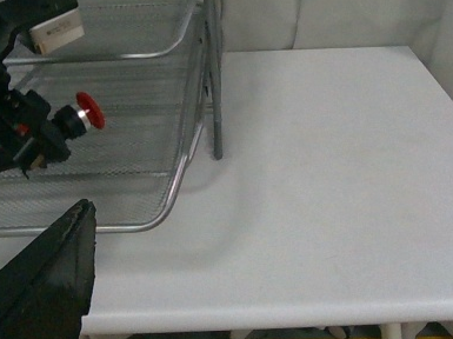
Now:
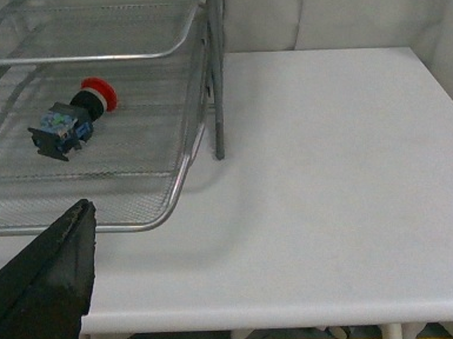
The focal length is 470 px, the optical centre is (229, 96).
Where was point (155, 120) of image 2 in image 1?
[154, 120]
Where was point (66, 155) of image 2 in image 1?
[64, 156]
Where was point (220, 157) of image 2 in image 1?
[218, 156]
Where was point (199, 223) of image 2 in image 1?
[198, 223]
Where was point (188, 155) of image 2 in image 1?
[186, 155]
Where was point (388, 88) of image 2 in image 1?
[387, 87]
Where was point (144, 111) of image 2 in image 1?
[142, 111]
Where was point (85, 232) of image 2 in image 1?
on the gripper
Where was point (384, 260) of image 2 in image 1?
[383, 260]
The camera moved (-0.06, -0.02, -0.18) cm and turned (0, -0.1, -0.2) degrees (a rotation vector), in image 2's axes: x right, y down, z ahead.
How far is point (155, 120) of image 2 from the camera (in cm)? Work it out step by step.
In image 1: (154, 120)
Lens distortion: small
With the camera's turn undone = (154, 120) rotated by (0, 0.1, 0.2) degrees = (155, 120)
Disparity in x = 155 - 155 = 0 px, too small to triangulate
Depth: about 59.5 cm
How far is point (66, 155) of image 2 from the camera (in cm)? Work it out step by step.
In image 1: (64, 156)
Lens distortion: small
With the camera's turn undone = (64, 156) rotated by (0, 0.1, 0.2) degrees = (65, 155)
Disparity in x = 65 - 66 = -1 px, too small to triangulate
Depth: about 52.4 cm
